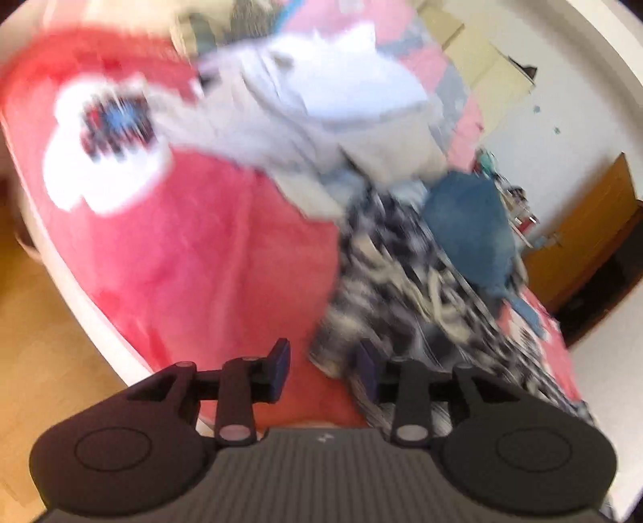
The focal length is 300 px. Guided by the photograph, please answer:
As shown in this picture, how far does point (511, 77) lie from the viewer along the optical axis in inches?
61.63

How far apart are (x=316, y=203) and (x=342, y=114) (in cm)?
12.0

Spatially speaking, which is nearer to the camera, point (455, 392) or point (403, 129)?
point (455, 392)

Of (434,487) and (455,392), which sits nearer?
(434,487)

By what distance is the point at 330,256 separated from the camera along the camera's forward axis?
0.951 ft

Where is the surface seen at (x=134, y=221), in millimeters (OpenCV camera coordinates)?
(-152, -44, 204)

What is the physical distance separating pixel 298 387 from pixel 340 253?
0.153 metres

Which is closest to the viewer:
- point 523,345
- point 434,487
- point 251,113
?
point 434,487

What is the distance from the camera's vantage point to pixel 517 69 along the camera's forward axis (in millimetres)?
1512

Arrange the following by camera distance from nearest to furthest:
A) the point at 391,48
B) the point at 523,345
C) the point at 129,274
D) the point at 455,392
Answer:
1. the point at 455,392
2. the point at 129,274
3. the point at 523,345
4. the point at 391,48

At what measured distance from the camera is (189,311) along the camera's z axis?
0.193m

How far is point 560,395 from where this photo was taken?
21.20 inches

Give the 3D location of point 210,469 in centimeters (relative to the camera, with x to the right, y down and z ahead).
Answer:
(-2.2, 3.8, 4.8)

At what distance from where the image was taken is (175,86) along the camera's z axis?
0.358m

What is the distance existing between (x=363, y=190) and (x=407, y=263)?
0.352 feet

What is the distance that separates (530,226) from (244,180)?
2537mm

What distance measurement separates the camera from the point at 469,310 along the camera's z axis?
0.466 meters

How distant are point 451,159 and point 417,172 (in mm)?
604

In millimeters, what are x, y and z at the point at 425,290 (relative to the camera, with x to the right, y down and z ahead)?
(121, 17, 342)

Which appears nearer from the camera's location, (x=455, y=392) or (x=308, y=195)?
(x=455, y=392)

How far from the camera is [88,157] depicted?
20.2 cm

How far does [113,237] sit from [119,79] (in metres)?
0.268

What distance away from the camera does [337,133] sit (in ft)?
1.127
